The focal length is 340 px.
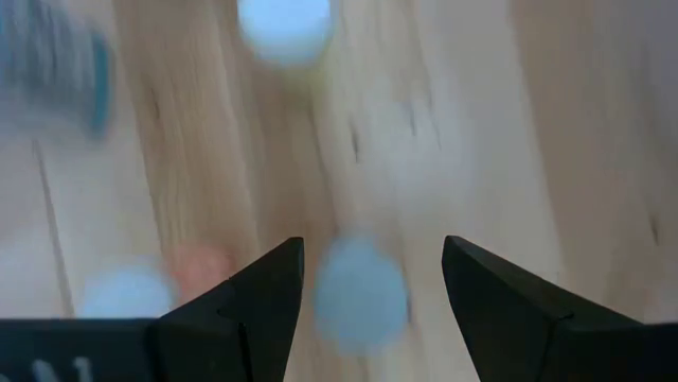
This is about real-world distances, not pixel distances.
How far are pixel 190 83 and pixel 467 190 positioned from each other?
13.9cm

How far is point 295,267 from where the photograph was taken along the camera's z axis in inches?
3.52

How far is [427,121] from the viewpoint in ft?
0.526

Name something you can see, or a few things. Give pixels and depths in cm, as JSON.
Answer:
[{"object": "blurred pale round cap", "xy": [360, 292], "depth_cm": 10.4}]

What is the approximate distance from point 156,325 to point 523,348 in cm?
6.4

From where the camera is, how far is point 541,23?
6.41 inches

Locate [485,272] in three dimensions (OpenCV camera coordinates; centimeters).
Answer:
(3.3, 1.8, 7.9)

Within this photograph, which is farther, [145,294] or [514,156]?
[514,156]

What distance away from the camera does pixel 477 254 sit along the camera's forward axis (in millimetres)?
90

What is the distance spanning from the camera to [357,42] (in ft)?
0.528

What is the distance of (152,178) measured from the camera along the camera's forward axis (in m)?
0.157

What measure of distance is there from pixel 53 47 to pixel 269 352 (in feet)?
0.434

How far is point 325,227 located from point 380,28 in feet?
0.319

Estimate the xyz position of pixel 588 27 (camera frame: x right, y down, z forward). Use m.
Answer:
(0.119, -0.081, 0.163)

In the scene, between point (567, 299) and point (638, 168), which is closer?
point (567, 299)

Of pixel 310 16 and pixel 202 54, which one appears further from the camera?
pixel 202 54

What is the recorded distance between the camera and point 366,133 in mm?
160

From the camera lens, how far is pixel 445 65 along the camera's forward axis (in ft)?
0.529
